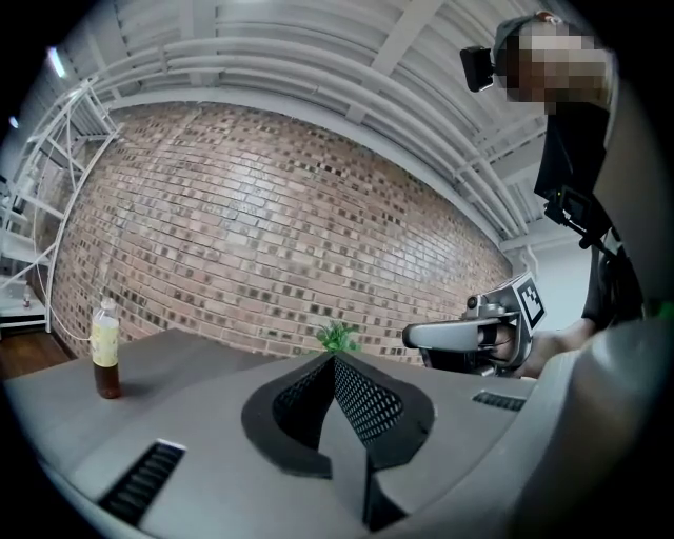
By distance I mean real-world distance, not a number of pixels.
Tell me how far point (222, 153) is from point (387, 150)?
4.370ft

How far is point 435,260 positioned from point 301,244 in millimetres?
1091

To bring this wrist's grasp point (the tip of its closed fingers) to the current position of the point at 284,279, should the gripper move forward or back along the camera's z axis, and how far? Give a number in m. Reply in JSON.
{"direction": "forward", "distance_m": 0.702}

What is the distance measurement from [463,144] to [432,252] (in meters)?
1.33

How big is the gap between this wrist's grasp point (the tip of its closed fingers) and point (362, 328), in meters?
0.88

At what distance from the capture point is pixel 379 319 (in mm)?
964

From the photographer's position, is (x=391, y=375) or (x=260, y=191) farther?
(x=260, y=191)

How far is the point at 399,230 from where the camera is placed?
1.12 m

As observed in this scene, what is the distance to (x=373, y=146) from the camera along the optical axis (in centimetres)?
116.7

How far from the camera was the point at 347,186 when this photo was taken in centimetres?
101.9

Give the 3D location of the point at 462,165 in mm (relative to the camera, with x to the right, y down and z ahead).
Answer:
(1198, -978, 1101)

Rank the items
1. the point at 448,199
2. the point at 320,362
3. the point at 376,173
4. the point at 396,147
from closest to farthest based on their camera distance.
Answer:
1. the point at 320,362
2. the point at 376,173
3. the point at 396,147
4. the point at 448,199

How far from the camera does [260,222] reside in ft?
2.64

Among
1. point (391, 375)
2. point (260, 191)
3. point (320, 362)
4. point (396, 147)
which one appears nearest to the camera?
point (391, 375)

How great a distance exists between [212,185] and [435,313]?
1802mm

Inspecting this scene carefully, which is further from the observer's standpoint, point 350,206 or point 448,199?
point 448,199

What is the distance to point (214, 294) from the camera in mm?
682

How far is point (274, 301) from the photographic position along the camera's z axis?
78.0 centimetres

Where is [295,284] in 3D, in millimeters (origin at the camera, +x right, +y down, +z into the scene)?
(-215, 84, 826)

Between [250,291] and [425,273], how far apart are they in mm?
1220

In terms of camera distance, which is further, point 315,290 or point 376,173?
point 376,173

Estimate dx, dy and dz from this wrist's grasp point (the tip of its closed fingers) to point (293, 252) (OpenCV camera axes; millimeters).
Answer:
(-240, -146, 735)

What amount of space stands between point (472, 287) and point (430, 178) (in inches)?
48.95

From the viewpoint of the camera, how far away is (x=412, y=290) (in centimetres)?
108.4

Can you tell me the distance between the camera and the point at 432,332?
11.8 cm

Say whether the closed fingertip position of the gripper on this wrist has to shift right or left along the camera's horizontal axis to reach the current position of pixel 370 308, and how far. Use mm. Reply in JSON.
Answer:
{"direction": "right", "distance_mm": 204}

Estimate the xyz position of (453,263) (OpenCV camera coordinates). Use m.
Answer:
(1.114, -0.050, 1.306)
